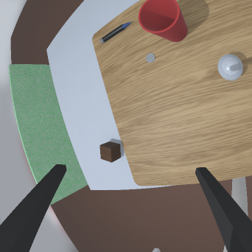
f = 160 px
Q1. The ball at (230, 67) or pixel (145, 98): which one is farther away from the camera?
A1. pixel (145, 98)

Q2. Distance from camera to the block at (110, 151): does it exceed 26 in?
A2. no

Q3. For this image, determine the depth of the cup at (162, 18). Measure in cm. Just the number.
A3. 23.2

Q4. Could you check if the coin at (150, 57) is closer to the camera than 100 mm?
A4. no

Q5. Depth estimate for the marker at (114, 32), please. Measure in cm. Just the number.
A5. 31.9

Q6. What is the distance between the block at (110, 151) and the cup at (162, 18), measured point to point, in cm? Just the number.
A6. 30.7

